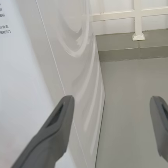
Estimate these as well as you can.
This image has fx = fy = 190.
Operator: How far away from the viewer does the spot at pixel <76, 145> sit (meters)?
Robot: 0.399 m
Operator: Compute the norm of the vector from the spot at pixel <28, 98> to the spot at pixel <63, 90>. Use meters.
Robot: 0.065 m
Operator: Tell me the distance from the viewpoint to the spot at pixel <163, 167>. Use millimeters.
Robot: 511 mm
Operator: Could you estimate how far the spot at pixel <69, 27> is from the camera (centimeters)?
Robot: 38.6 cm
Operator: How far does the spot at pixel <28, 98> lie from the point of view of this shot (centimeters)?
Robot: 29.9 cm
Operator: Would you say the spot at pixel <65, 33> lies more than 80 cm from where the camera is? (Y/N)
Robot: N
